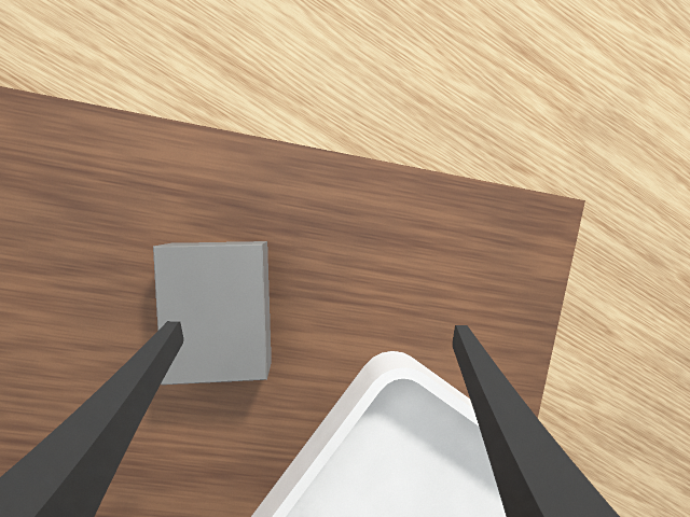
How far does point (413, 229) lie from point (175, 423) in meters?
0.195

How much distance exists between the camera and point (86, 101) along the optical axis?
0.242 meters

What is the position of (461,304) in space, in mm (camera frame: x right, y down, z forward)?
(77, 30, 274)

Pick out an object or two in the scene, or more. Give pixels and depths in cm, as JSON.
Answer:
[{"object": "block", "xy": [216, 309], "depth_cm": 22.9}]

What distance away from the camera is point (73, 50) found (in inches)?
9.39

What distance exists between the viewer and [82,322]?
0.829ft

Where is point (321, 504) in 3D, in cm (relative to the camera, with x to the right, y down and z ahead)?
(-1.5, 16.2, 27.5)

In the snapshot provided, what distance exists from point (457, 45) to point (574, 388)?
0.240 meters

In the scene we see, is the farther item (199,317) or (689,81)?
(689,81)

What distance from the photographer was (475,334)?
27.7 cm

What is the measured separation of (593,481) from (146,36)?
0.413m

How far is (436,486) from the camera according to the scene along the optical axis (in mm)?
281

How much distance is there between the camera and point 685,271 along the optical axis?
0.287 metres

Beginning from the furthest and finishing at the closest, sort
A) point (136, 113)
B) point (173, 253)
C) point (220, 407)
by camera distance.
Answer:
1. point (220, 407)
2. point (136, 113)
3. point (173, 253)

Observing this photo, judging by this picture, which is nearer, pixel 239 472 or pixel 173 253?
pixel 173 253

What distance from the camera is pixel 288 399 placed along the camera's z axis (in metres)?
0.269

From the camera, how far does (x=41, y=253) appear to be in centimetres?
24.7

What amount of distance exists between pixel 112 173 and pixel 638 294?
1.145ft
